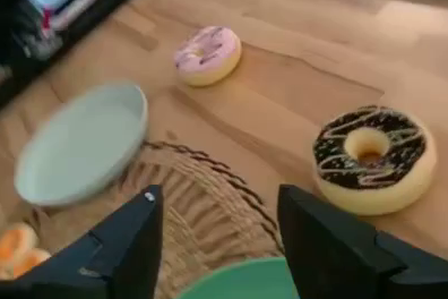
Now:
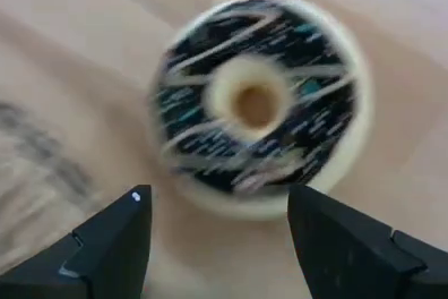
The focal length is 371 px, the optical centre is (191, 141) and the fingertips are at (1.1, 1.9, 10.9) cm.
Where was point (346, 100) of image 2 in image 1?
[420, 143]
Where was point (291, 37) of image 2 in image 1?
[389, 118]
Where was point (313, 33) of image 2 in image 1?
[400, 116]
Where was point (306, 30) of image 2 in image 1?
[397, 115]
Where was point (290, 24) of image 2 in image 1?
[388, 113]
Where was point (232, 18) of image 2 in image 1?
[358, 112]
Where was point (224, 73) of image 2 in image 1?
[353, 134]
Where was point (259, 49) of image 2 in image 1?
[372, 123]
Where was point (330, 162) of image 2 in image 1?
[411, 172]
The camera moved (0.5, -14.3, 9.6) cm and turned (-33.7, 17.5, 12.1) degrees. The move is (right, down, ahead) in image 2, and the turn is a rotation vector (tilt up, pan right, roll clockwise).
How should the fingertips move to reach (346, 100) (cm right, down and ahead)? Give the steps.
Match in image 1: (420, 143)
Lens distortion: small
Without the rotation = (420, 143) rotated by (33.7, -17.5, -12.1) degrees = (285, -130)
Parallax in y = -130 − 100 = -230 px
Pixels from centre = -130 − 141 = -271 px
Depth = (focal length × move down − pixels from centre × move ahead) ÷ parallax = (371 × (-14.3) − (-271) × 9.6) ÷ (-230) = (-5305.3 − (-2601.6)) ÷ (-230) = -2703.7 ÷ (-230) = 11.8 cm
Right of the camera = (x − centre x) × depth ÷ focal length = (346 − 191) × 11.8 ÷ 371 = 4.9 cm
Down from the camera = (y − centre y) × depth ÷ focal length = (100 − 141) × 11.8 ÷ 371 = -1.3 cm
Offset = (right, down, depth) − fingertips = (4.9, -1.3, 11.8) − (1.1, 1.9, 10.9) = (3.8, -3.2, 0.9) cm
Between the fingers? no
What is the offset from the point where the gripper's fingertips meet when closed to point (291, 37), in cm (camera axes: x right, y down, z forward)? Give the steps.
Match in image 1: (389, 118)
Lens distortion: small
Without the rotation = (389, 118) rotated by (33.7, -17.5, -12.1) degrees = (255, -162)
Parallax in y = -162 − 37 = -199 px
Pixels from centre = -162 − 141 = -303 px
Depth = (focal length × move down − pixels from centre × move ahead) ÷ parallax = (371 × (-14.3) − (-303) × 9.6) ÷ (-199) = (-5305.3 − (-2908.8)) ÷ (-199) = -2396.5 ÷ (-199) = 12.0 cm
Right of the camera = (x − centre x) × depth ÷ focal length = (291 − 191) × 12.0 ÷ 371 = 3.2 cm
Down from the camera = (y − centre y) × depth ÷ focal length = (37 − 141) × 12.0 ÷ 371 = -3.4 cm
Offset = (right, down, depth) − fingertips = (3.2, -3.4, 12.0) − (1.1, 1.9, 10.9) = (2.1, -5.3, 1.1) cm
Between the fingers? no
